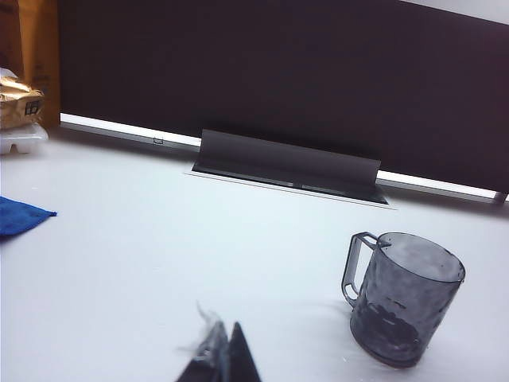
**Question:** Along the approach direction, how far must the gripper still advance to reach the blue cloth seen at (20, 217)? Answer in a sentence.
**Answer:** Moving straight along its axis, the tool tip reaches the level of the blue cloth seen at (20, 217) after 28.8 centimeters.

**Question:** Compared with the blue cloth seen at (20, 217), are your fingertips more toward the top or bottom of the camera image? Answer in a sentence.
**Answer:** The fingertips are nearer the bottom of the camera image than the blue cloth seen at (20, 217).

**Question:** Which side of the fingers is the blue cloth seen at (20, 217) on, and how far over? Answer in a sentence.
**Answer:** The left/right displacement of the blue cloth seen at (20, 217) relative to the tool tip is 27.4 centimeters left.

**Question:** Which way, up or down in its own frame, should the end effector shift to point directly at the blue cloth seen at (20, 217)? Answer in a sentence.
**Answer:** In the gripper's own frame, the vertical direction toward the blue cloth seen at (20, 217) is down.

